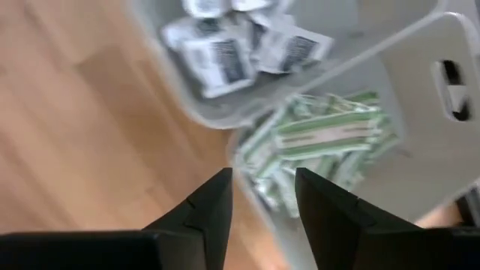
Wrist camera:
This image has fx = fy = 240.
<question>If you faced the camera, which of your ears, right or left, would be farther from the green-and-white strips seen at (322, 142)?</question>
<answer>Right.</answer>
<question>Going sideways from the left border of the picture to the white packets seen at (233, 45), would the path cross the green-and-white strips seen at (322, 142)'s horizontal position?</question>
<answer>No.</answer>
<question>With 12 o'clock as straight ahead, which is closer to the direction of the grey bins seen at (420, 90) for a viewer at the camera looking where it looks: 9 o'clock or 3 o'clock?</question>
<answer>3 o'clock.</answer>
